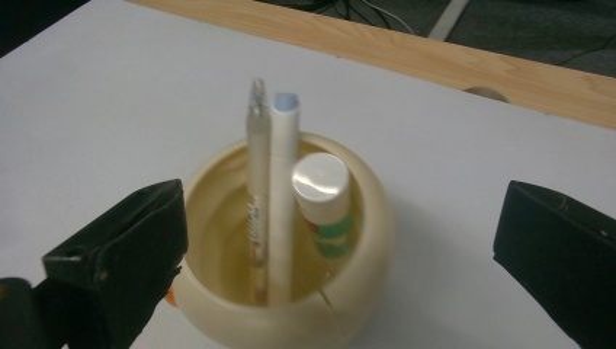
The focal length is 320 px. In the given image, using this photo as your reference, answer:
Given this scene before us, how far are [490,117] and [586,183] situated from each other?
0.09 m

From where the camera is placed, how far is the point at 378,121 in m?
0.28

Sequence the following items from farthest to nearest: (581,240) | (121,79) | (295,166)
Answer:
(121,79) → (295,166) → (581,240)

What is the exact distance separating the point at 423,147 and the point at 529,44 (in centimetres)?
136.4

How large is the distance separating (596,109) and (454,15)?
128.5cm

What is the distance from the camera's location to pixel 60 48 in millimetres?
395

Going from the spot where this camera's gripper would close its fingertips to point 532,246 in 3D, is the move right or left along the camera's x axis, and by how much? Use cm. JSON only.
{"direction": "right", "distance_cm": 4.5}

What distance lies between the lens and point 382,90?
30.4 centimetres

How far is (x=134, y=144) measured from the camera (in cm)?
29.4

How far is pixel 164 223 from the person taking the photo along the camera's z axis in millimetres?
74

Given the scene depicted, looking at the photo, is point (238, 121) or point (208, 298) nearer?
point (208, 298)

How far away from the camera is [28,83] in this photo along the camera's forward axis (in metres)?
0.36

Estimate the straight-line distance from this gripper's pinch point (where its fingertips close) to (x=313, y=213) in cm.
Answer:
2.7

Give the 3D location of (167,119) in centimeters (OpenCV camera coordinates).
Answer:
(-13.6, -5.5, 30.9)

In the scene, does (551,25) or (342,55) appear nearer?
(342,55)

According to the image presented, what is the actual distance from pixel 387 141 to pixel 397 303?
0.13 m

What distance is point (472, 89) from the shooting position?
1.060 ft

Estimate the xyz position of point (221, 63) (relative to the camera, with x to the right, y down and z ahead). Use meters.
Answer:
(-0.095, -0.125, 0.351)

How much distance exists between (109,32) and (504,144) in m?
0.47

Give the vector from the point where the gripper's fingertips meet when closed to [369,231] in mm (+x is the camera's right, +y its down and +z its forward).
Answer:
(16, 14, 11)

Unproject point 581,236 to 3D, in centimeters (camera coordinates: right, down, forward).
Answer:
(5.6, 1.2, 6.4)

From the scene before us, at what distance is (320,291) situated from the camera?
11.3cm

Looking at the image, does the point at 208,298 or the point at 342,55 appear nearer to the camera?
the point at 208,298

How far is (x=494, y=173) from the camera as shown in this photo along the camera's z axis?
24.4 centimetres

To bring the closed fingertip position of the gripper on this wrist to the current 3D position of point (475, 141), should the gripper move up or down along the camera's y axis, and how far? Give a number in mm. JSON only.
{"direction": "up", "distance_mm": 36}

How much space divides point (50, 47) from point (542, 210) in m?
0.53

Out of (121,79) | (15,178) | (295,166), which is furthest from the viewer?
(121,79)
